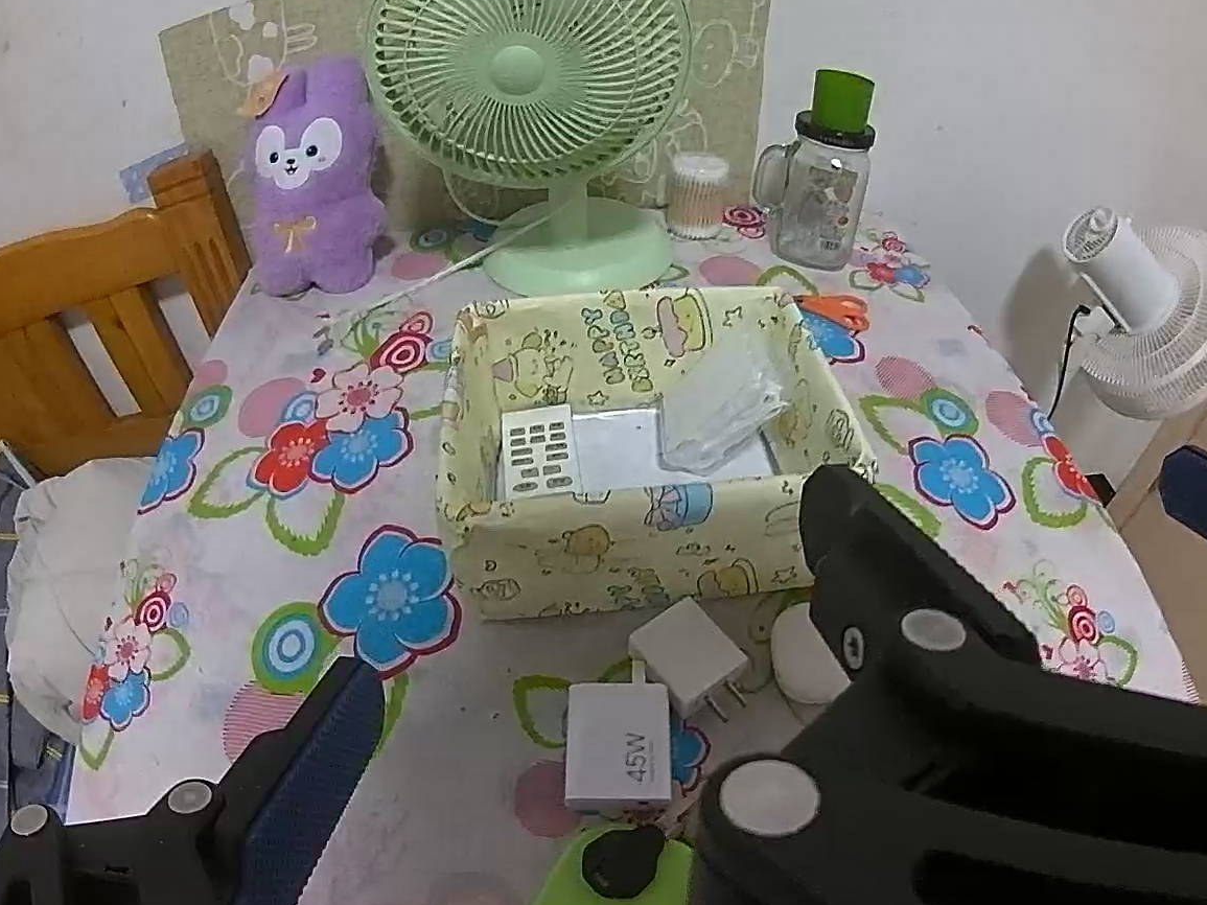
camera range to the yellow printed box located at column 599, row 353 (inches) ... 15.1
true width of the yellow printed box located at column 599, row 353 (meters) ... 0.198
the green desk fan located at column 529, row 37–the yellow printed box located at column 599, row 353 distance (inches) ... 8.2
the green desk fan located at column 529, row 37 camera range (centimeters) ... 31.7
